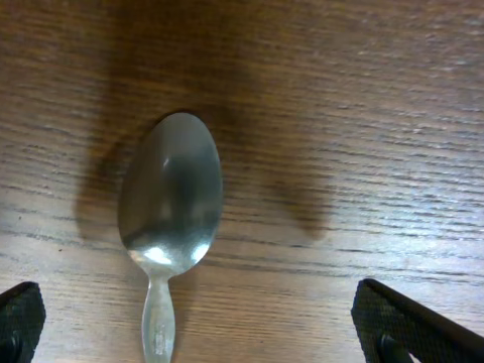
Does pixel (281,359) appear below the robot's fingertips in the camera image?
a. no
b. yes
b. yes
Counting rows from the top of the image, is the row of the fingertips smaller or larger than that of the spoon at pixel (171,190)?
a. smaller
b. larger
b. larger
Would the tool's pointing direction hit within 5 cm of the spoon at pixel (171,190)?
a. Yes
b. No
a. Yes
